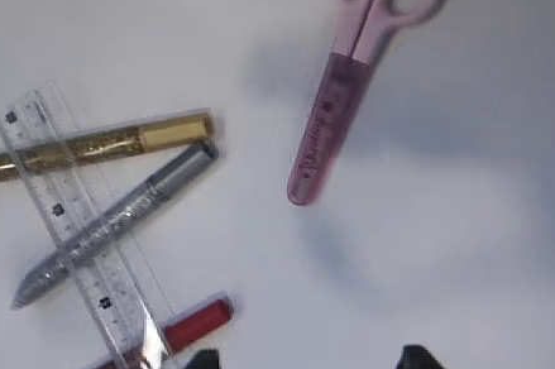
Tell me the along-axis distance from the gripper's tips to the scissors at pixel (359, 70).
177 mm.

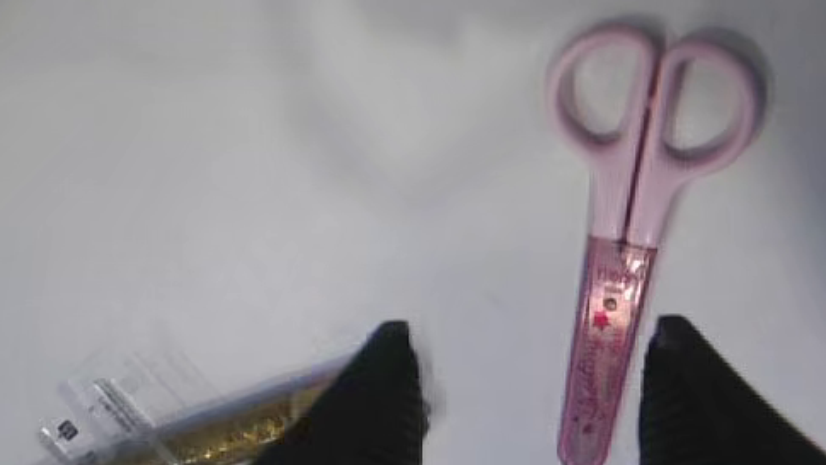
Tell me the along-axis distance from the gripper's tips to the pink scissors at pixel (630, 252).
91 mm.

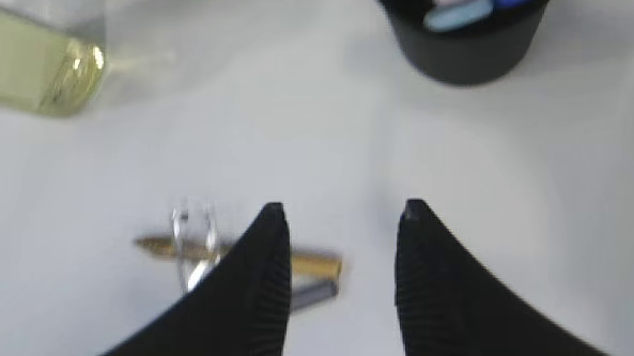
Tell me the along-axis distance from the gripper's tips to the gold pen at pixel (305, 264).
135 mm.

